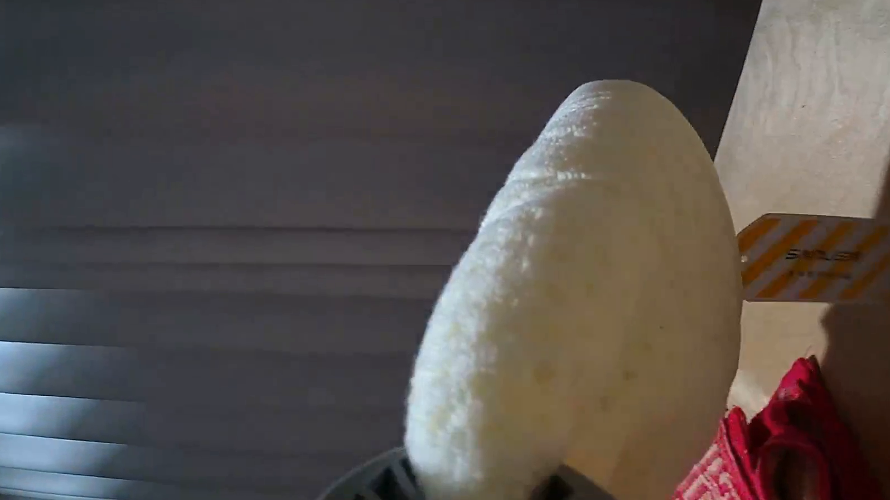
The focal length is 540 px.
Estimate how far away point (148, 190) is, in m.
1.000
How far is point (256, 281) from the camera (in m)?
1.141
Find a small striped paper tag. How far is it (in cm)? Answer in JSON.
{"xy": [824, 258], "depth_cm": 22.2}
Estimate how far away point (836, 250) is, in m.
0.221
